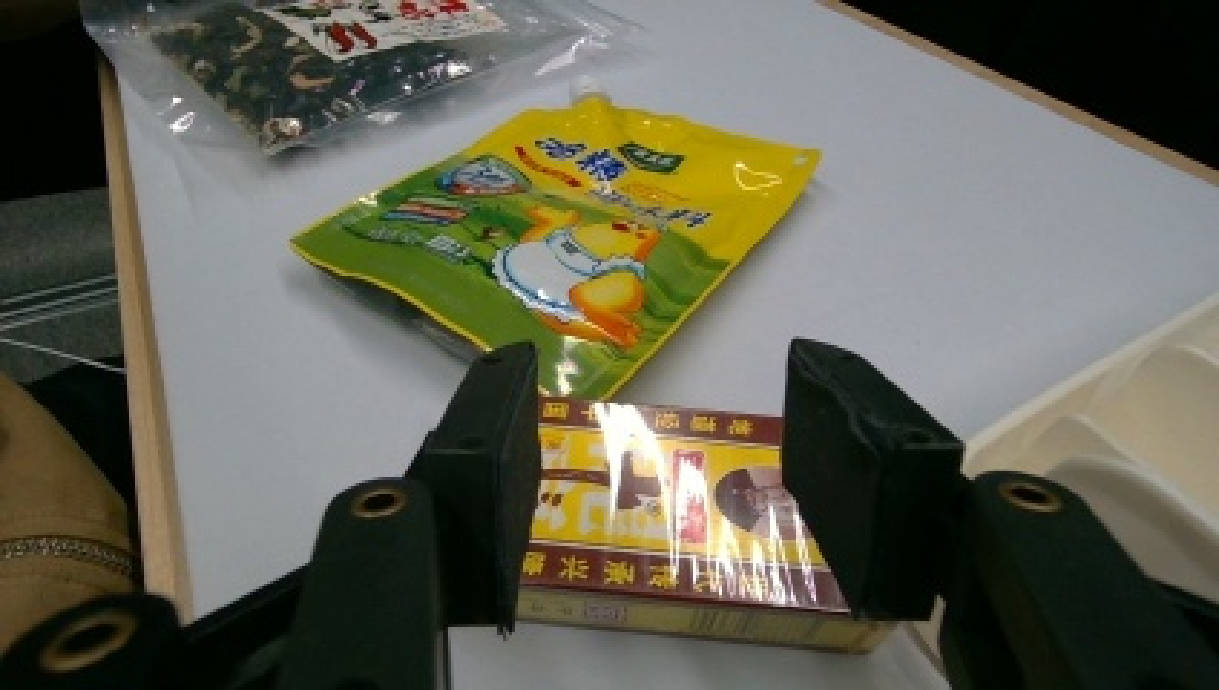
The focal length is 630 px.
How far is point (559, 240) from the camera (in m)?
0.24
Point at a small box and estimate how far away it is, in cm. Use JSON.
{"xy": [671, 553], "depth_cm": 15.5}
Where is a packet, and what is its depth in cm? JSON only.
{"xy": [562, 240], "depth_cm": 24.0}
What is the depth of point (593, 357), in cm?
20.8
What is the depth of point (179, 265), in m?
0.26
